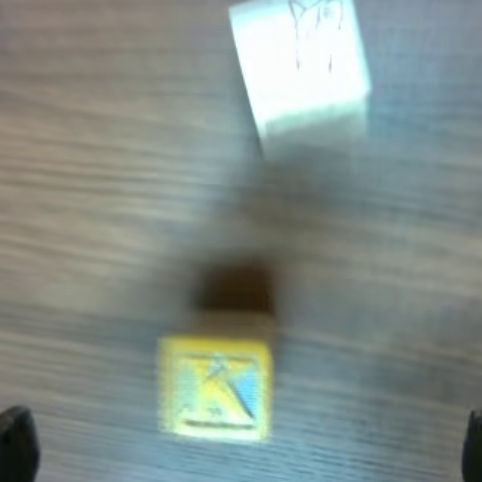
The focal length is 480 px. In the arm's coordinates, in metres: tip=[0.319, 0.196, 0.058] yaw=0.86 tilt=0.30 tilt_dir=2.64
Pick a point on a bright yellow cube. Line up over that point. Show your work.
Bright yellow cube: pixel (214, 369)
Going straight down, the gripper lands at: (256, 367)
Gap right in the picture ≈ -0.011 m
Gap up in the picture ≈ -0.001 m
Picture right, in the arm's axes = (cos(yaw), sin(yaw)) = (cos(0.86), sin(0.86)) = (0.652, 0.758)
Picture up, in the arm's axes = (-sin(yaw), cos(yaw)) = (-0.758, 0.652)
Move = gap right · picture right + gap up · picture up = -0.011 · (0.652, 0.758) + (-0.001) · (-0.758, 0.652) = (-0.006, -0.009) m
Target = tip + move = (0.319, 0.196) + (-0.006, -0.009) = (0.313, 0.187) m
Distance to move = √((-0.006)² + (-0.009)²) = 0.011 m
Lined up to begin with (within 0.02 m)? 0.011 < 0.02, so yes
